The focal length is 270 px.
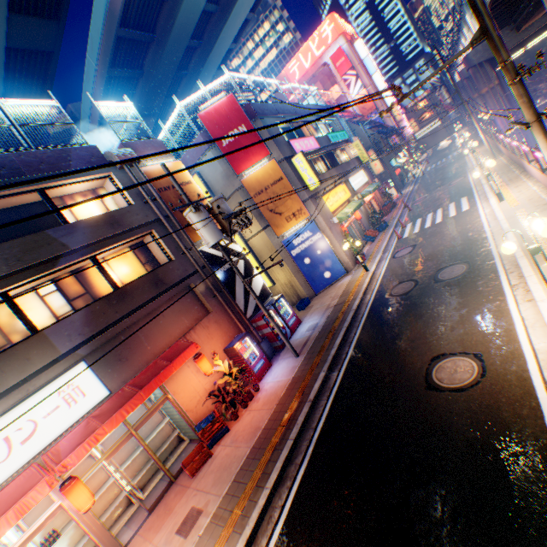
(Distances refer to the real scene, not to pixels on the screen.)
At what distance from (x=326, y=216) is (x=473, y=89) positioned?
136 ft

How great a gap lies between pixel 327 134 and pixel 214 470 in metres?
26.3

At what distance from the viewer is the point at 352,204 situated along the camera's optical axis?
22.7 meters

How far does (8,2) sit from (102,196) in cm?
2511

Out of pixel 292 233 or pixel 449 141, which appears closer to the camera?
pixel 292 233

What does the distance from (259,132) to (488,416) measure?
17788 mm

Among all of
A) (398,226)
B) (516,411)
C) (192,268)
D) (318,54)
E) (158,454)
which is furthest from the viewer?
(318,54)

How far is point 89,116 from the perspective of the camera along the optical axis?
28797mm

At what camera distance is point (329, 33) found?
52969mm

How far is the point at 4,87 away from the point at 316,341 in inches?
1179

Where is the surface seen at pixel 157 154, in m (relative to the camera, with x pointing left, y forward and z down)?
(1.49, 3.53, -1.54)

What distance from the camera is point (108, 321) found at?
32.4 ft

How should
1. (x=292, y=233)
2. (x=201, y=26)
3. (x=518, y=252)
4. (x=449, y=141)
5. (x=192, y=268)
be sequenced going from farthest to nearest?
(x=449, y=141) > (x=201, y=26) > (x=292, y=233) > (x=192, y=268) > (x=518, y=252)

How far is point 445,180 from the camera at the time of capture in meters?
27.2

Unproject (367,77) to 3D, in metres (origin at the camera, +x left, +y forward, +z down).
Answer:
(-18.57, 53.78, -38.57)

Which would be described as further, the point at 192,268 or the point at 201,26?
the point at 201,26

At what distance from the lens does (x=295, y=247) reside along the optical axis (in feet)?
59.5

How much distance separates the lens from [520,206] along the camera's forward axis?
12.2 m

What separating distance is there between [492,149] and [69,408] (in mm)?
35464

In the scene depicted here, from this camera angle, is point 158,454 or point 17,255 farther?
point 158,454

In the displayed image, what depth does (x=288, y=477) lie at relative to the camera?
713 cm

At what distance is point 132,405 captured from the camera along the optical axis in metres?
8.61

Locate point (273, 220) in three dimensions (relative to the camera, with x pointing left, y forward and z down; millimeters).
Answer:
(-28, 17828, -3482)
